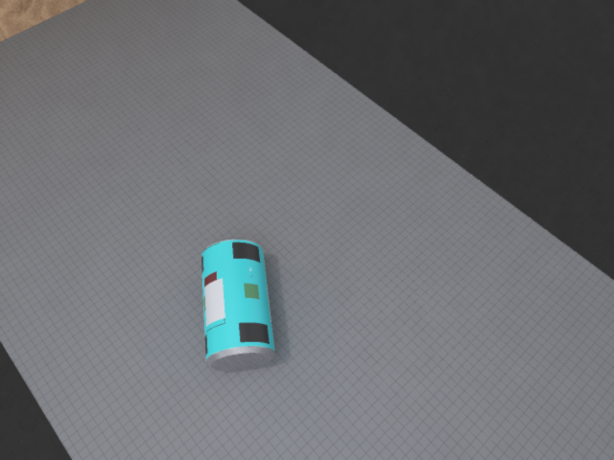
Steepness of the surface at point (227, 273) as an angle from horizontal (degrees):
5
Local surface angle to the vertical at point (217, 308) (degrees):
61
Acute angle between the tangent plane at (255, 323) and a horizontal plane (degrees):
36
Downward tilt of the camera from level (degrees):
60
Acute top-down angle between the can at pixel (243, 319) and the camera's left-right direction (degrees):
81
